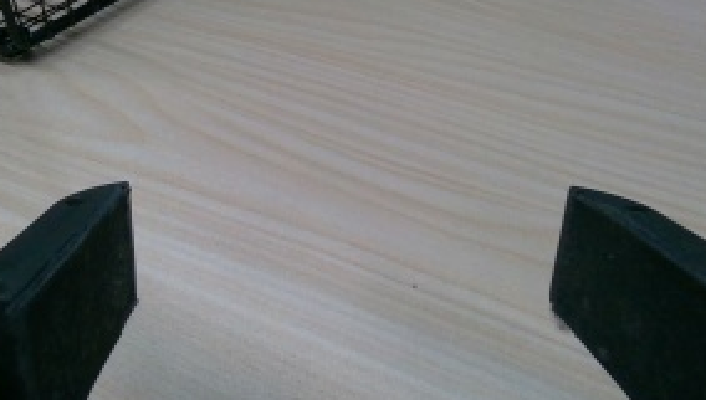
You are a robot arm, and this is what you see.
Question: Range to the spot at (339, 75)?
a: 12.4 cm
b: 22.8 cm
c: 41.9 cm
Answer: b

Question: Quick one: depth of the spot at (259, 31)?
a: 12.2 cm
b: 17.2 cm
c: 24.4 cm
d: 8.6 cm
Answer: c

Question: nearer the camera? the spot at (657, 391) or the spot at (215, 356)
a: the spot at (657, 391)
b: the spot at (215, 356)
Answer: a

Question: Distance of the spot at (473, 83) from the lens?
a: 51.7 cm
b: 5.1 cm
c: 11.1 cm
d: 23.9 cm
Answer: d

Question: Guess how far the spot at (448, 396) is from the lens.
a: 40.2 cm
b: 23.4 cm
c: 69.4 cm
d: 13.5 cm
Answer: d

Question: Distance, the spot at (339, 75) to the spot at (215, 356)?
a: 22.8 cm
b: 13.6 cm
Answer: b

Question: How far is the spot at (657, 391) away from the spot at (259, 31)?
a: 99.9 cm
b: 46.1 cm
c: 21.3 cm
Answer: c

